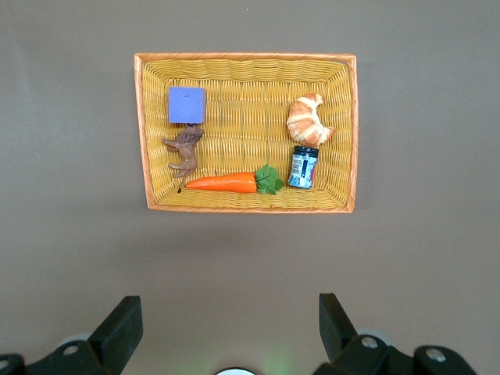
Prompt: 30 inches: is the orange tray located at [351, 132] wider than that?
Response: nope

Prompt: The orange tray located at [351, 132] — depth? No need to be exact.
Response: approx. 55 centimeters

